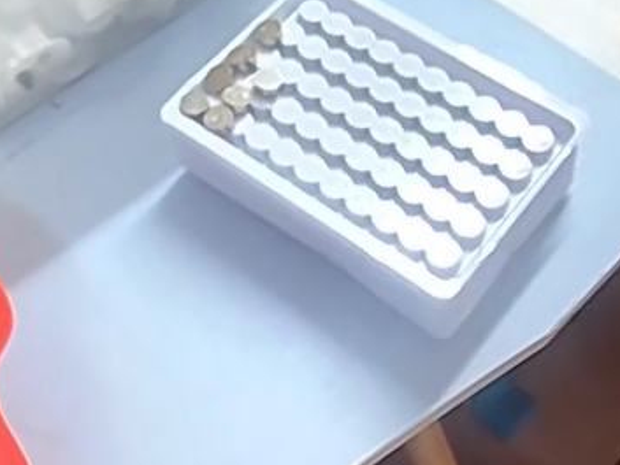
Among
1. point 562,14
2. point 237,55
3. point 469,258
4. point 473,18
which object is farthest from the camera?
point 562,14

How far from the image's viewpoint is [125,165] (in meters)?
0.402

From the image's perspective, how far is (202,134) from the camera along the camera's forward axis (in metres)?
0.367

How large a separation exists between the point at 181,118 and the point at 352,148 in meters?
0.064

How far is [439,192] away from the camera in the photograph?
0.359 metres

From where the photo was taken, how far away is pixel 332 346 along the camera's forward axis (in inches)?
14.47

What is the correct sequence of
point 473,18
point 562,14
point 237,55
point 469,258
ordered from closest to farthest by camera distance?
point 469,258
point 237,55
point 473,18
point 562,14

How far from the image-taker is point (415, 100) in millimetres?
381

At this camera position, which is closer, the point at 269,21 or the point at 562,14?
the point at 269,21

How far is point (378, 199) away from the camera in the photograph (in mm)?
357

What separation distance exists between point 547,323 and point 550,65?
0.130 meters

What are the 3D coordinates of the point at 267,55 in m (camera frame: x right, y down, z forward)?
(-0.016, -0.069, 0.389)

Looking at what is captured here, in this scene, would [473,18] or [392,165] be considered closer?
[392,165]

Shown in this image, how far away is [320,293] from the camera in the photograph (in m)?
0.376

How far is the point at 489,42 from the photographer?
0.456m

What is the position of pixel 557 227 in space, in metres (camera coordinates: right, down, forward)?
(0.097, -0.002, 0.399)

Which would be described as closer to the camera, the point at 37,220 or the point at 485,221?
the point at 485,221

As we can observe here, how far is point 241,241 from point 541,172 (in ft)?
0.376

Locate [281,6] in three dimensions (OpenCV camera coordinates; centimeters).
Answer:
(-1.1, -9.0, 40.0)

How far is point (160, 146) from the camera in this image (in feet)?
1.320

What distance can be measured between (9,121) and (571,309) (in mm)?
239

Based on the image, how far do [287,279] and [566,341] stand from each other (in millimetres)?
774

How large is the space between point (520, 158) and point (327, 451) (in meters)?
0.126
